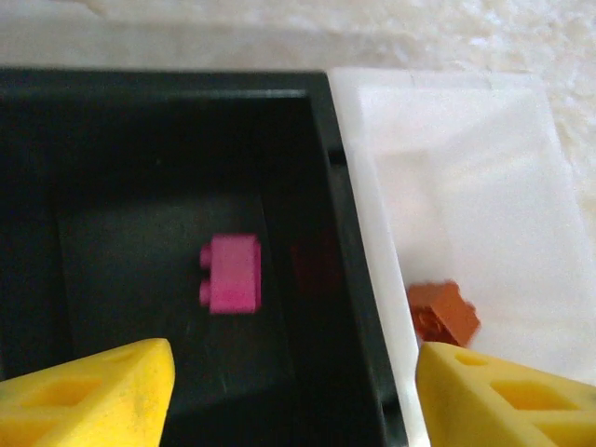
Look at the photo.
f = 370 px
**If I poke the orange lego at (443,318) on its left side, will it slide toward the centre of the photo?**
No.

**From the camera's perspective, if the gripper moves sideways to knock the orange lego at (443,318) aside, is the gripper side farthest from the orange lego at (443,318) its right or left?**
Left.

